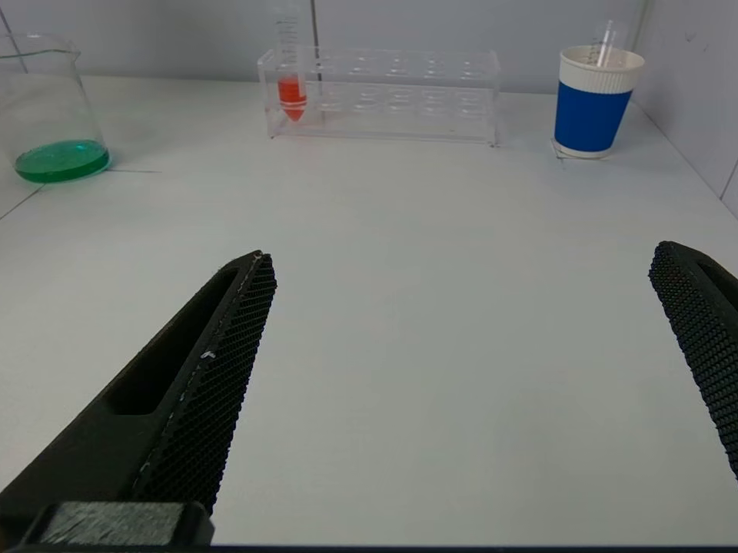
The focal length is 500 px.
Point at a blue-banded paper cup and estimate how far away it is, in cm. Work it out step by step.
Location: (596, 87)
Opposite edges: (593, 158), (601, 67)
Apparent span = sqrt((601 - 593)^2 + (158 - 67)^2) = 91 px
Real span ≈ 8.9 cm
Depth = focal length * real span / apparent span = 500 * 8.9 / 91 = 48.9 cm
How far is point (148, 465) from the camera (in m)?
0.07
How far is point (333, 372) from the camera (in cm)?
27.6
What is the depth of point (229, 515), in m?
0.21
